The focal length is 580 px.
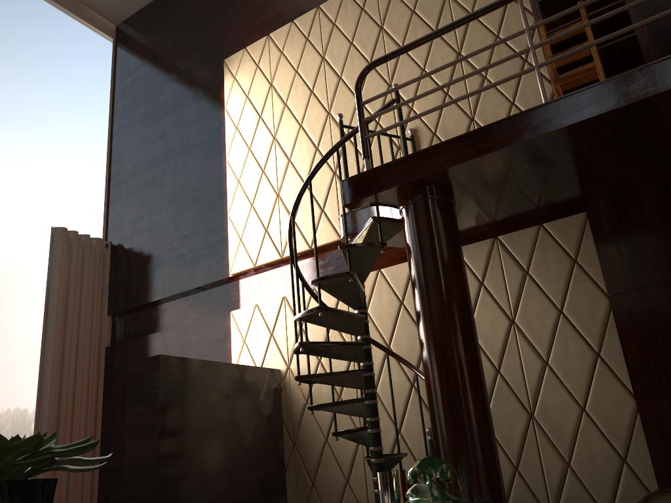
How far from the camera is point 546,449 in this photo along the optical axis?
3.43 meters

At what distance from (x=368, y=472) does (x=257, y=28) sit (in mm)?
4361

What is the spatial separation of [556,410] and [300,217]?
2511 mm

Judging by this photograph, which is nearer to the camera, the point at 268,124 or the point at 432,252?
the point at 432,252

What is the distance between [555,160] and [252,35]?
388cm

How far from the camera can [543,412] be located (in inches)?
137

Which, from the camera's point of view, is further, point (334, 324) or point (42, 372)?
point (42, 372)

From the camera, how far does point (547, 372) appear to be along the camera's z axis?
354 cm

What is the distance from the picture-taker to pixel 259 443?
13.9 ft

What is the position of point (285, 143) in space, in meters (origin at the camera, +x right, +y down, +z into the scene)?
(-0.45, -0.97, 5.24)

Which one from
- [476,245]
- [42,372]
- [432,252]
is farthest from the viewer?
[42,372]

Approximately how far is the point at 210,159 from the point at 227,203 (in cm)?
59

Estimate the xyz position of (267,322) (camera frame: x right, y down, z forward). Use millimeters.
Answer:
(-565, 592, 4841)

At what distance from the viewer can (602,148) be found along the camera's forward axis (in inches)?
118

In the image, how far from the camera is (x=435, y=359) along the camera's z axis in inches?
116

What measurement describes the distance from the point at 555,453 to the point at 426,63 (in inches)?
118

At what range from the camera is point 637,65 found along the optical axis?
3.72 m

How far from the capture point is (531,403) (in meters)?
3.54

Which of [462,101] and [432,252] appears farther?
[462,101]

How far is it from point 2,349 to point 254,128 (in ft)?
11.0

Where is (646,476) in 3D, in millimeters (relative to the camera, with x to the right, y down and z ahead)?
(1676, 1213, 3132)

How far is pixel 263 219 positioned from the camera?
5.16m

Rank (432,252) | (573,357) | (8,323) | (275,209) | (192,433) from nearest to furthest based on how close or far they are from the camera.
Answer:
(432,252)
(573,357)
(192,433)
(275,209)
(8,323)
